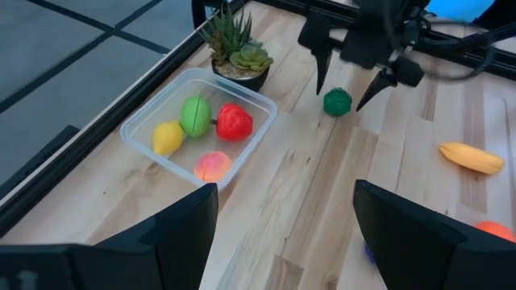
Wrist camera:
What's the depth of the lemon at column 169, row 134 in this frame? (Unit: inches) 15 inches from the camera.
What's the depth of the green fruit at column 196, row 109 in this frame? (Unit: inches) 16 inches from the camera.
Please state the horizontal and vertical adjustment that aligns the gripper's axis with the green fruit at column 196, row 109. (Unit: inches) It's 4 inches to the left and 1 inch down.
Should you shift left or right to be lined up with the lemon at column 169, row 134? Hmm, left.
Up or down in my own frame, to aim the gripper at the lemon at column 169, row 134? In the tool frame, pointing straight at the lemon at column 169, row 134 requires the gripper to move down.
